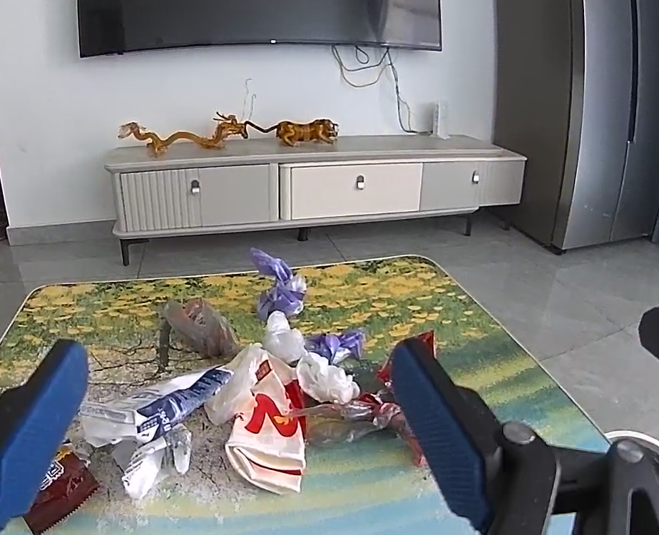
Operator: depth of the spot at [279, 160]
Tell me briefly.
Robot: In this image, the depth of the spot at [279, 160] is roughly 156 centimeters.
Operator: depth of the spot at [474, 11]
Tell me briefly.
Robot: In this image, the depth of the spot at [474, 11] is roughly 182 centimeters.
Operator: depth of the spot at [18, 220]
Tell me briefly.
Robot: In this image, the depth of the spot at [18, 220] is roughly 162 centimeters.
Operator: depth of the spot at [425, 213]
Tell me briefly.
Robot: In this image, the depth of the spot at [425, 213] is roughly 186 centimeters.
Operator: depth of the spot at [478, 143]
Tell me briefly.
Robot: In this image, the depth of the spot at [478, 143] is roughly 201 centimeters.
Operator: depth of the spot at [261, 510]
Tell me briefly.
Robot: In this image, the depth of the spot at [261, 510] is roughly 28 centimeters.
